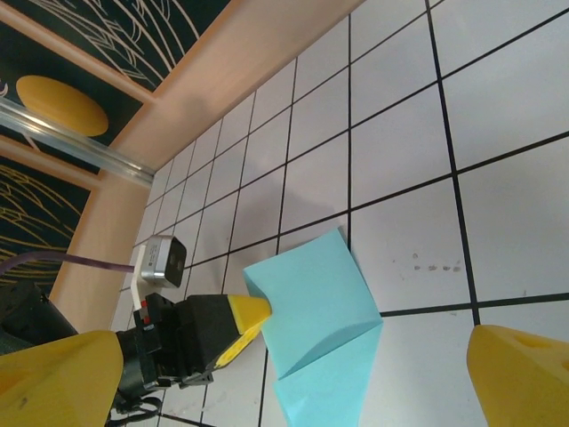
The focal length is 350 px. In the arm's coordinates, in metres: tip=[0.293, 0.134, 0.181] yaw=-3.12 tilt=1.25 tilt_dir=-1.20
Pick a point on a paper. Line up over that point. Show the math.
Paper: at (323, 329)
Spot straight below the gripper: (519, 408)
Gap right in the picture ≈ -0.122 m
Gap up in the picture ≈ 0.071 m
Picture right, in the arm's axes = (cos(yaw), sin(yaw)) = (cos(-3.12), sin(-3.12)) = (-1.000, -0.022)
Picture up, in the arm's axes = (-sin(yaw), cos(yaw)) = (0.022, -1.000)
Move = gap right × picture right + gap up × picture up = -0.122 × (-1.000, -0.022) + 0.071 × (0.022, -1.000) = (0.124, -0.068) m
Goal = tip + move = (0.293, 0.134) + (0.124, -0.068) = (0.417, 0.066) m
Distance to move = √(0.124² + (-0.068)²) = 0.141 m
Lined up already (within 0.02 m)? 0.141 ≥ 0.02, so no
